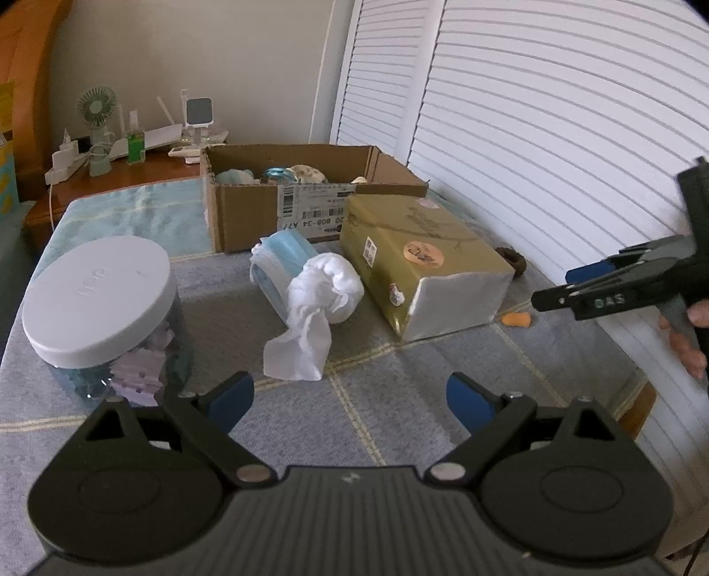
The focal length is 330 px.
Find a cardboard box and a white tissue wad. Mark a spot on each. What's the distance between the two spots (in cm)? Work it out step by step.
Cardboard box: pixel (429, 273), depth ~ 20.9 cm
White tissue wad: pixel (326, 293), depth ~ 20.3 cm
Difference across the image ~ 6.7 cm
Depth difference = 20.9 - 20.3 = 0.6 cm
Distance = sqrt(difference across the image**2 + depth difference**2) = sqrt(6.7**2 + 0.6**2) = 6.7 cm
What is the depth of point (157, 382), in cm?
15.4
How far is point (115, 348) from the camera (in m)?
0.119
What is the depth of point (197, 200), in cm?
36.7
